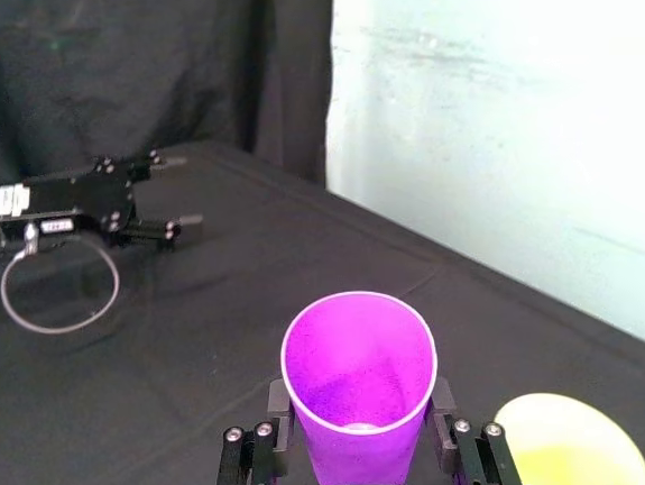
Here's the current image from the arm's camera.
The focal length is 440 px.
- So how far is the spot at pixel (485, 375) from the purple cup at (359, 374)?
A. 109 millimeters B. 59 millimeters C. 200 millimeters D. 370 millimeters
- C
- Quick sanity check: the spot at pixel (580, 26) more than 300 millimeters out from the camera?
A. Yes B. No
- A
- Let me know whether the purple cup at (359, 374) is farther from the camera than 80 millimeters.
A. No B. Yes
- B
- depth of the spot at pixel (276, 6)
A. 394 millimeters B. 771 millimeters C. 1509 millimeters
- B
- Can you see whether the spot at pixel (497, 320) or the spot at pixel (25, 401) is farther from the camera?
A. the spot at pixel (25, 401) B. the spot at pixel (497, 320)
- B
